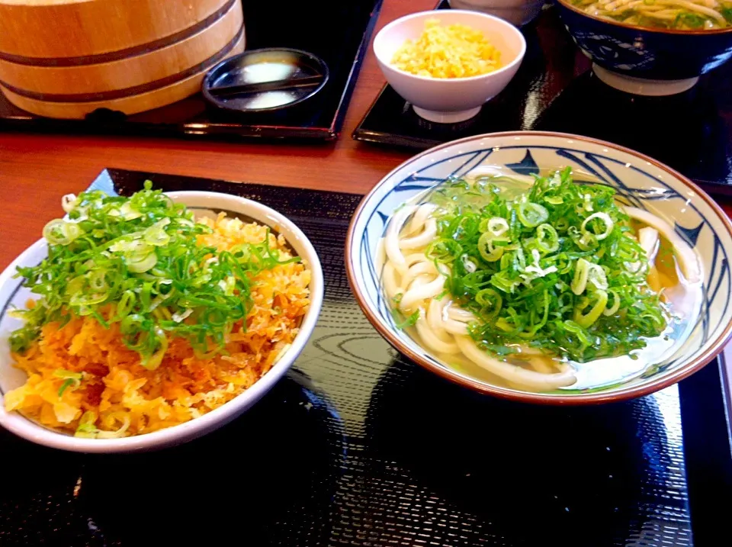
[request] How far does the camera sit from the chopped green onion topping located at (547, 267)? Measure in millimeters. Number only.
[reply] 325
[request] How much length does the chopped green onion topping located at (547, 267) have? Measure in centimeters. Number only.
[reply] 12.5
